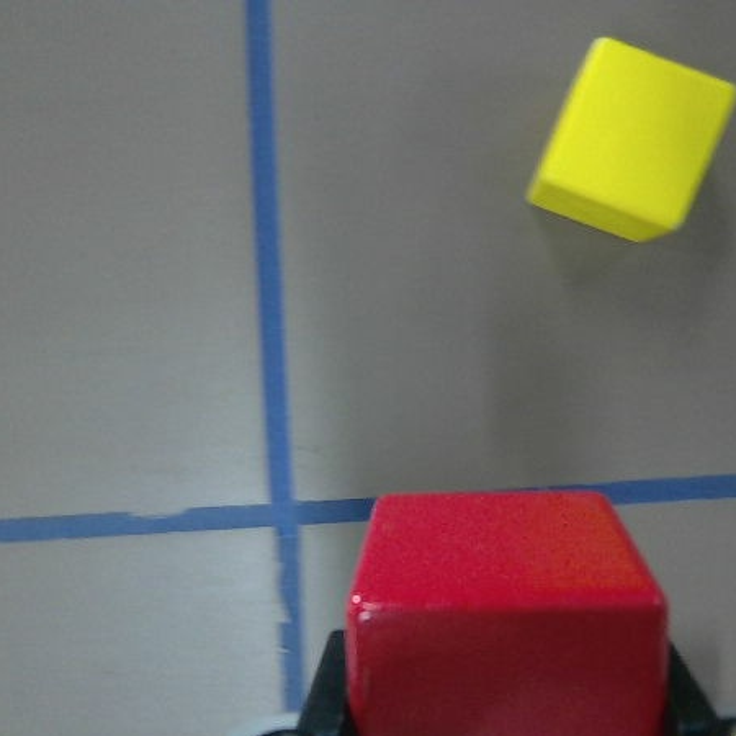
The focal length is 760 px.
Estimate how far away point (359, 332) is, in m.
0.31
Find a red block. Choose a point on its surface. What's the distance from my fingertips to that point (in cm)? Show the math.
Where the fingertips would meet: at (491, 667), depth ~ 16.0 cm
Red block: at (506, 641), depth ~ 12.3 cm
Ahead = object depth - fingertip depth = 12.3 - 16.0 = -3.7 cm
Right of the fingertips ~ -0.1 cm
Down from the fingertips ~ -1.7 cm
Distance = sqrt(ahead**2 + right**2 + down**2) = sqrt((-3.7)**2 + (-0.1)**2 + (-1.7)**2) = 4.1 cm
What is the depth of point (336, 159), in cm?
30.0
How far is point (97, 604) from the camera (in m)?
0.32
